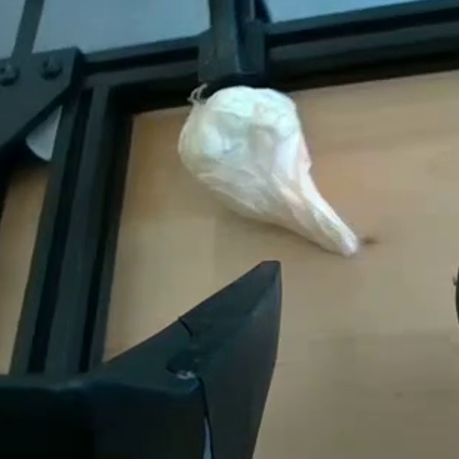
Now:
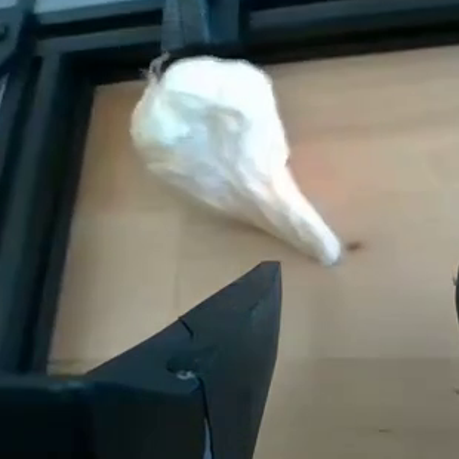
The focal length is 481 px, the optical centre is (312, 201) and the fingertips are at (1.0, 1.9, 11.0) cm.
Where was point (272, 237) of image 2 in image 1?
[296, 234]
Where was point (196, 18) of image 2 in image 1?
[229, 53]
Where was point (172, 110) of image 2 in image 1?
[217, 128]
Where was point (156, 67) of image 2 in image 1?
[196, 94]
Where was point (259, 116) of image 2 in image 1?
[288, 133]
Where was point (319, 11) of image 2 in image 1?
[333, 45]
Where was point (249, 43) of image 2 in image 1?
[274, 74]
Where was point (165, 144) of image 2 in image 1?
[211, 157]
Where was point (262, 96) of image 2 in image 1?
[289, 117]
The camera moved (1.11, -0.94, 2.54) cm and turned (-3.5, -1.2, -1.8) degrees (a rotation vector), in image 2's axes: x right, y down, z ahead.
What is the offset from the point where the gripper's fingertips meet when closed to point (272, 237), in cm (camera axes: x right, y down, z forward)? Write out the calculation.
In image 1: (296, 234)
Lens distortion: small
Without the rotation = (296, 234) rotated by (3.5, 1.2, 1.8) degrees = (306, 204)
Shift in x = 306 - 272 = 34 px
Pixels from centre = 306 - 312 = -6 px
Depth = (focal length * move right - pixels from centre * move ahead) / shift = (481 * 1.11 - (-6) * 2.54) / 34 = (533.91 - (-15.24)) / 34 = 549.15 / 34 = 16.2 cm
Right of the camera = (x - centre x) * depth / focal length = (272 - 312) * 16.2 / 481 = -1.3 cm
Down from the camera = (y - centre y) * depth / focal length = (237 - 201) * 16.2 / 481 = 1.2 cm
From the fingertips = (right, down, depth) - fingertips = (-1.3, 1.2, 16.2) - (1.0, 1.9, 11.0) = (-2.3, -0.7, 5.2) cm
Between the fingers? no
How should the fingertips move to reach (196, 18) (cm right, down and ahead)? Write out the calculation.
In image 1: (229, 53)
Lens distortion: small
Without the rotation = (229, 53) rotated by (3.5, 1.2, 1.8) degrees = (243, 18)
Shift in x = 243 - 196 = 47 px
Pixels from centre = 243 - 312 = -69 px
Depth = (focal length * move right - pixels from centre * move ahead) / shift = (481 * 1.11 - (-69) * 2.54) / 47 = (533.91 - (-175.26)) / 47 = 709.17 / 47 = 15.1 cm
Right of the camera = (x - centre x) * depth / focal length = (196 - 312) * 15.1 / 481 = -3.6 cm
Down from the camera = (y - centre y) * depth / focal length = (18 - 201) * 15.1 / 481 = -5.7 cm
From the fingertips = (right, down, depth) - fingertips = (-3.6, -5.7, 15.1) - (1.0, 1.9, 11.0) = (-4.6, -7.6, 4.1) cm
Between the fingers? no
